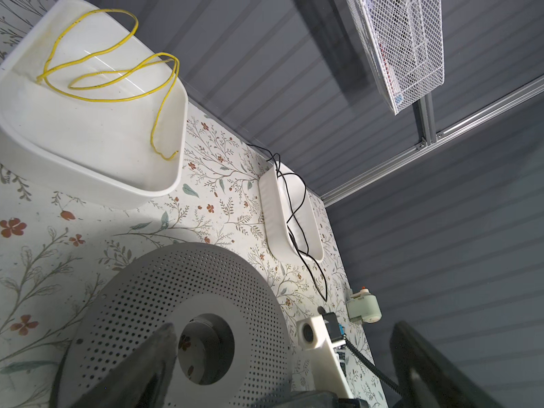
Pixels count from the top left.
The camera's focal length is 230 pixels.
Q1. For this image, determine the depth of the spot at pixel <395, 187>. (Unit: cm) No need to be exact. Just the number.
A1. 86

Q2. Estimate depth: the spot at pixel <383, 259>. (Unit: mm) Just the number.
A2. 817

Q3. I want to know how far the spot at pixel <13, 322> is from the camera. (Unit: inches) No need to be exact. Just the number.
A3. 8

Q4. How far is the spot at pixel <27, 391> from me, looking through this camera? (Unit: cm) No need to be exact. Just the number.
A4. 18

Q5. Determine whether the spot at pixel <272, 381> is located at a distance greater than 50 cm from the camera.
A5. No.

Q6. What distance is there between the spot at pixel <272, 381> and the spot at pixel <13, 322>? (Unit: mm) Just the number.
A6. 224

